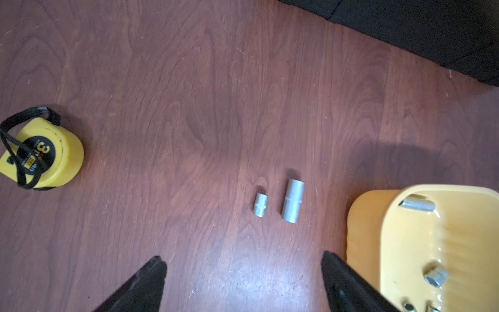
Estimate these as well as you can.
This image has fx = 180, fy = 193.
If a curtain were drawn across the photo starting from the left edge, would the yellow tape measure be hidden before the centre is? yes
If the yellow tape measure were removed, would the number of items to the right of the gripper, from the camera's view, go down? no
